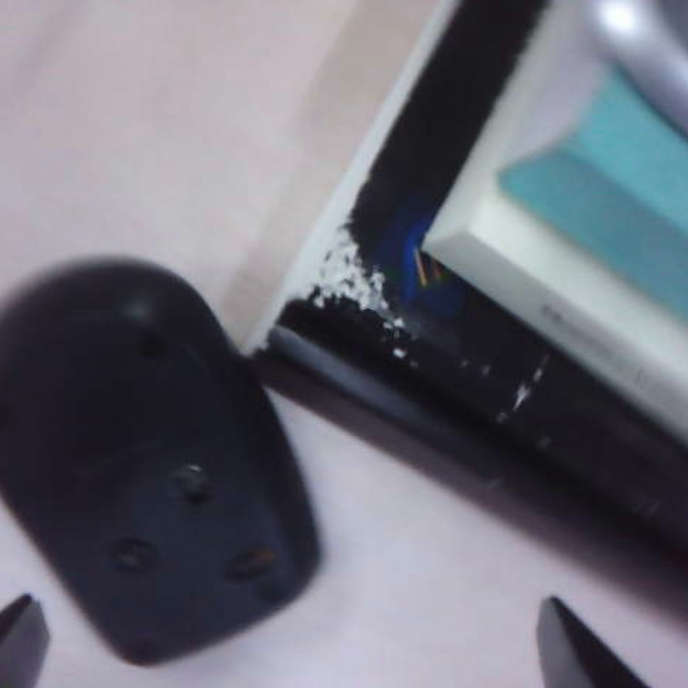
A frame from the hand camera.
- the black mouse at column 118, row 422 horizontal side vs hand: left
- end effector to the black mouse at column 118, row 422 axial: 42 millimetres
